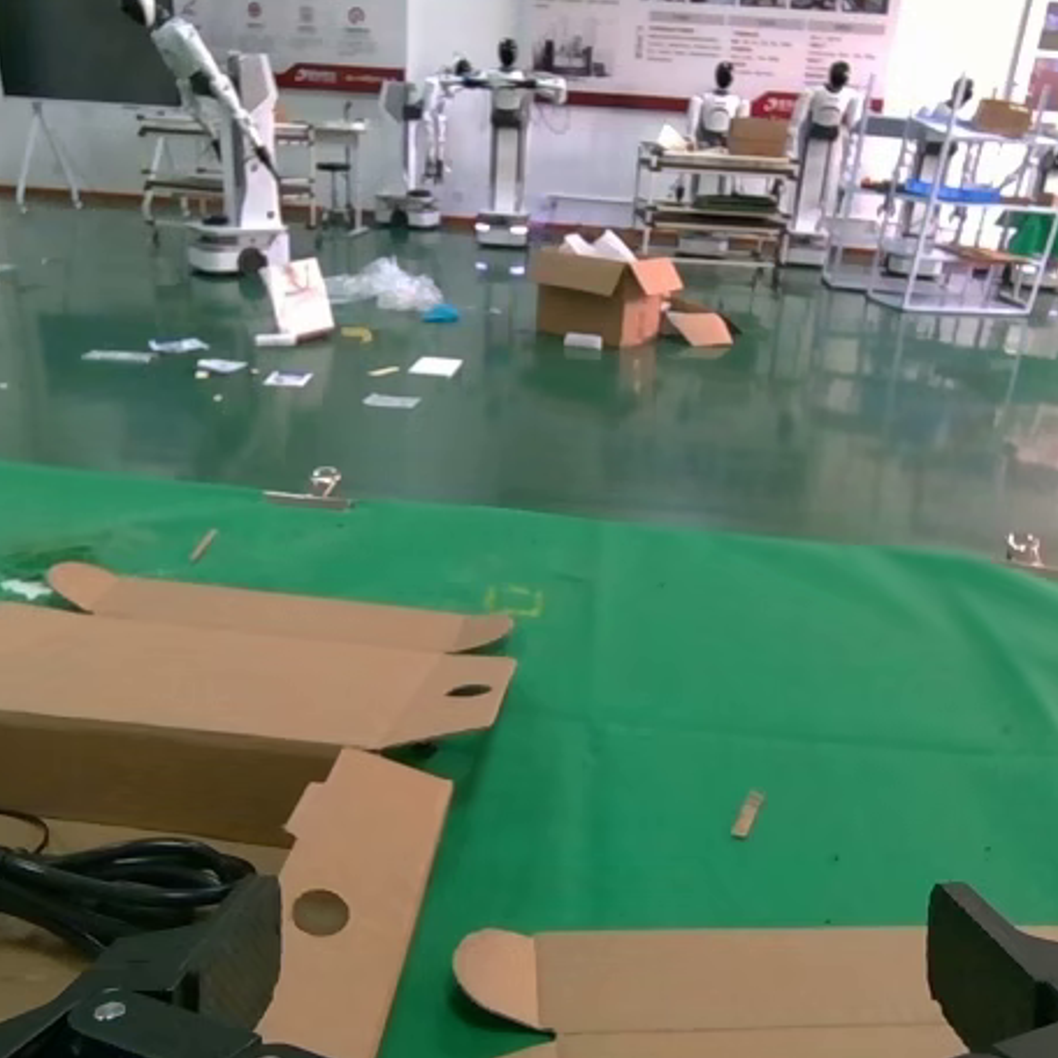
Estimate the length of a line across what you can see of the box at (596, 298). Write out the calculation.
True size ≈ 56.6 cm
Endpoints: (539, 294), (662, 304)
Size in pixels = √((662 - 539)² + (304 - 294)²) = 123 px
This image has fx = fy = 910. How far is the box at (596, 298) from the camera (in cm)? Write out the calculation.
Distance from the camera = focal length · true size / size in pixels = 910 · 56.6 / 123 = 418.7 cm
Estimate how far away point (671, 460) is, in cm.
298.1
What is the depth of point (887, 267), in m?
5.374
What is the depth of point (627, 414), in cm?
334.9
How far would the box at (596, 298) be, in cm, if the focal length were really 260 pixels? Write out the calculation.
Distance from the camera = focal length · true size / size in pixels = 260 · 56.6 / 123 = 119.6 cm
